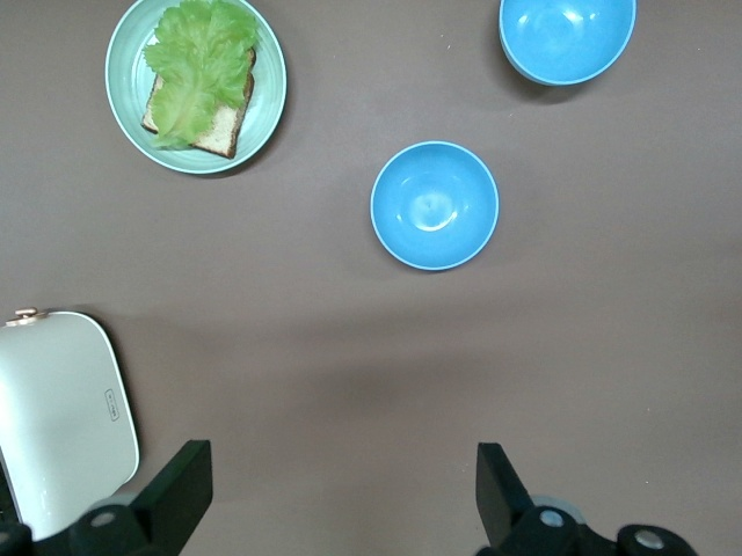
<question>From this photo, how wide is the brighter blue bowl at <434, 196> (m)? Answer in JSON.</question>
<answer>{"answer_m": 0.136}</answer>
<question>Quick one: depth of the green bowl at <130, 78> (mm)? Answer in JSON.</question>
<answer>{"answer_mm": 502}</answer>
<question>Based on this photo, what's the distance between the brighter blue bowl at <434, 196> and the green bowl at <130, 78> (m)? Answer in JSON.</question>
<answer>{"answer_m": 0.367}</answer>
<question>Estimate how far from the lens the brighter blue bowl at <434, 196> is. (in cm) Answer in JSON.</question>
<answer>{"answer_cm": 50.8}</answer>
